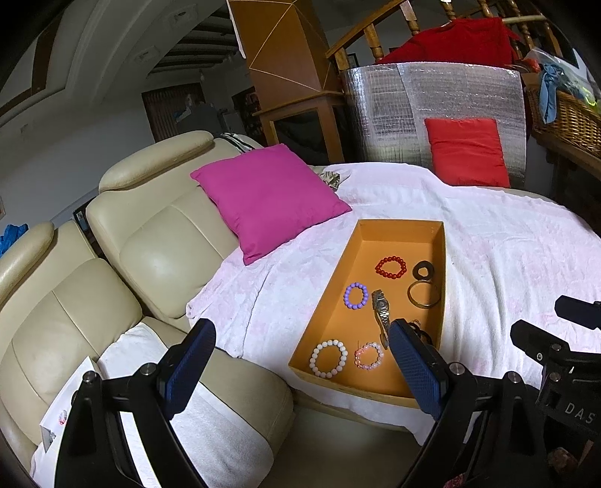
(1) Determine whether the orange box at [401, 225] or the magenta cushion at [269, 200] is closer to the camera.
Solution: The orange box.
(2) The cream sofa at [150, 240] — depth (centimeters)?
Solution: The depth is 56.3 cm.
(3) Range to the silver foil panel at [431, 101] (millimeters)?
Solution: That's 820 mm.
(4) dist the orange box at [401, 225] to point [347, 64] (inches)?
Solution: Close to 43.4 in.
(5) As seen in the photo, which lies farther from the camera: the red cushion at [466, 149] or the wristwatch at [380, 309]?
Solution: The red cushion, it's more distant.
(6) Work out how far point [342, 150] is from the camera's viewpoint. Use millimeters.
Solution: Point [342, 150] sits about 1078 mm away.
